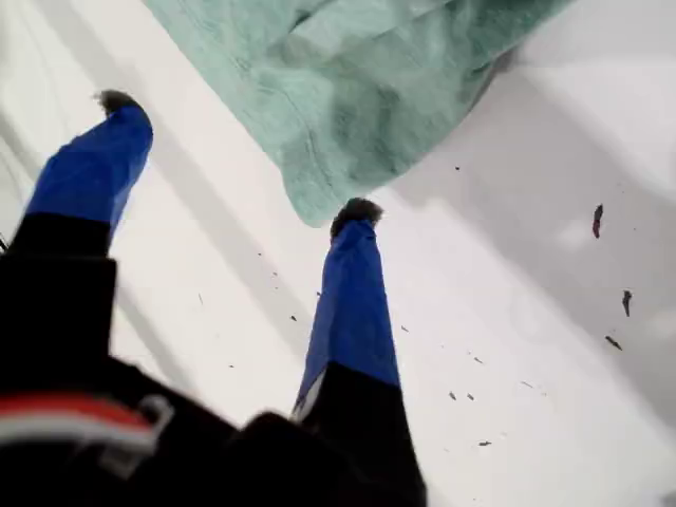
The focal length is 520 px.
### the spot at (246, 338) or the spot at (489, 88) nearer to camera
Out of the spot at (246, 338) and the spot at (489, 88), closest to the camera is the spot at (489, 88).

### the spot at (546, 248) or the spot at (505, 386) nearer to camera
Out of the spot at (546, 248) and the spot at (505, 386), closest to the camera is the spot at (546, 248).

### I'd like to know the distance between the spot at (489, 88) and the spot at (246, 338). I need it in millimetres.
distance from the spot at (489, 88) to the spot at (246, 338) is roughly 213 mm

### How far from the camera would you say the spot at (408, 117) is, in millimetres?
The spot at (408, 117) lies at roughly 197 mm from the camera.

### Along the viewing direction, how far away is the spot at (640, 303), in millimetres?
The spot at (640, 303) appears at a camera distance of 180 mm.

